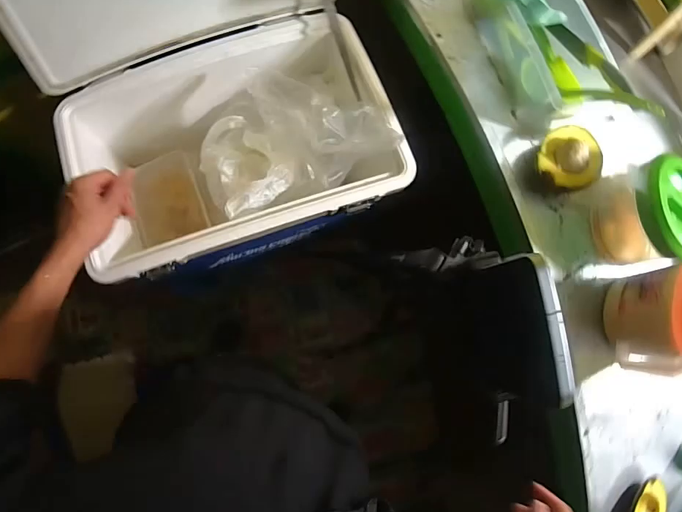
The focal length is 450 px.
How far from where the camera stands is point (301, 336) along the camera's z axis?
1.400 meters

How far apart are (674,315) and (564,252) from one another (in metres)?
0.195

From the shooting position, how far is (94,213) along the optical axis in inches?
18.50

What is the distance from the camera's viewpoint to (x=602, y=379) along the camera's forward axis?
1.857ft

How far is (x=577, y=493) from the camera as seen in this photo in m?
0.566

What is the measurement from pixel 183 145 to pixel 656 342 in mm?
832

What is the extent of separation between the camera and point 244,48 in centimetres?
65.1

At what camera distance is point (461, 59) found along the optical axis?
601mm

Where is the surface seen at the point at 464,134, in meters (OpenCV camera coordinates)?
(0.185, -0.178, 0.633)

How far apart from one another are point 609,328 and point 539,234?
0.559 feet

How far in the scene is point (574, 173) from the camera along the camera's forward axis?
0.540 meters

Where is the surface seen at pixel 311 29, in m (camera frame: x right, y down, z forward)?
(-0.034, -0.366, 0.665)

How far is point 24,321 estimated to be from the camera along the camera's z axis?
1.227 ft

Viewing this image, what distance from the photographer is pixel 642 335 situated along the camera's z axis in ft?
1.604

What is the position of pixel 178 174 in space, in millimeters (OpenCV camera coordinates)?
(-289, -151, 769)
